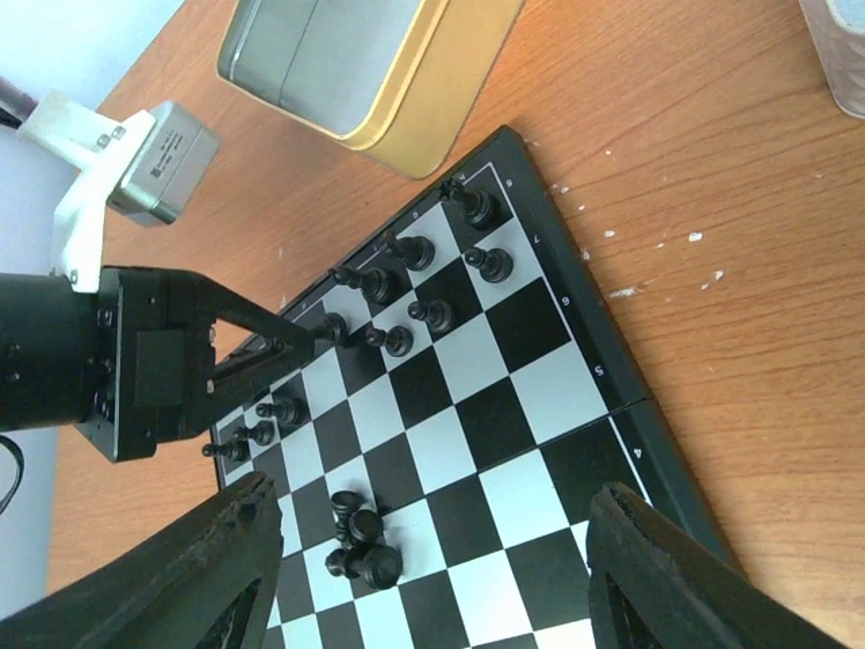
Query: How far apart are the jaw tips and the board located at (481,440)?
Result: 13.8 centimetres.
Query: how far left-right is the small black pawn located at (493,262) relative to the hand
Result: Right: 2.3 centimetres.
